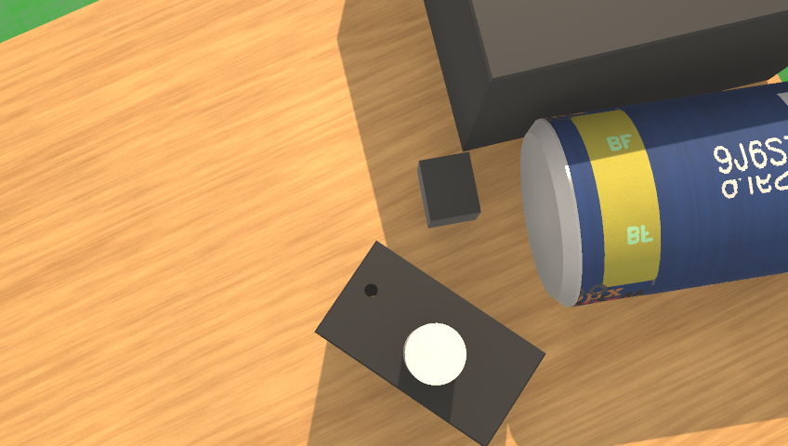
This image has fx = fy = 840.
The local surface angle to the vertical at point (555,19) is 90 degrees.
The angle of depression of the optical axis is 82 degrees.
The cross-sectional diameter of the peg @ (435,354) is 17 millimetres.
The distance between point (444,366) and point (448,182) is 94 millimetres.
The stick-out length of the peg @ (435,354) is 24 millimetres.
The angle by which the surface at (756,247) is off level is 48 degrees.
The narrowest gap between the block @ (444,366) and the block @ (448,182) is 21 millimetres.
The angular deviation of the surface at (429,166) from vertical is 90 degrees.
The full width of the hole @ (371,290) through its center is 4 millimetres.
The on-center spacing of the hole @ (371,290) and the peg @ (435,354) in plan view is 26 millimetres.
